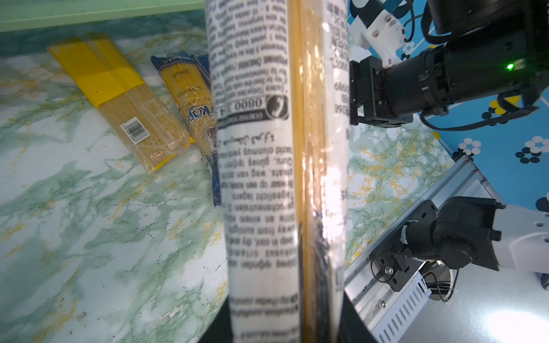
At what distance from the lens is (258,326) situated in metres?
0.047

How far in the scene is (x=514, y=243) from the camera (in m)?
0.214

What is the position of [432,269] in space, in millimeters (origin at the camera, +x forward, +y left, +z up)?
(357, -270, -193)

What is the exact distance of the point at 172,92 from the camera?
0.332m

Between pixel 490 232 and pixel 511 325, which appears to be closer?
pixel 490 232

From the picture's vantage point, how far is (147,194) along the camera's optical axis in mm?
292

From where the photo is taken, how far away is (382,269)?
13.16 inches

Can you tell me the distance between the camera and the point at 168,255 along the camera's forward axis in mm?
272

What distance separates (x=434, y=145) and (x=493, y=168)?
153 mm

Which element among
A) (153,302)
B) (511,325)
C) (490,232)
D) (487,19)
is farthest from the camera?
(511,325)

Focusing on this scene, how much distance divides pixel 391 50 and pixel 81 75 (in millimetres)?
449

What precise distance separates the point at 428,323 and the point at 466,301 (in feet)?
0.331

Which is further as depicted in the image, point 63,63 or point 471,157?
point 471,157

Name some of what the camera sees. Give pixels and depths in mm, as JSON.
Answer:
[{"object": "blue-and-yellow bag", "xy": [184, 98], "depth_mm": 327}]

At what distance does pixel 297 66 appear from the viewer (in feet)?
0.192

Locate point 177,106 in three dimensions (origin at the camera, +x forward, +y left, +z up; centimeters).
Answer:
(33.2, 18.9, 8.5)

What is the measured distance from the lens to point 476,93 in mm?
165

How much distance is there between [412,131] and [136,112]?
23.35 inches
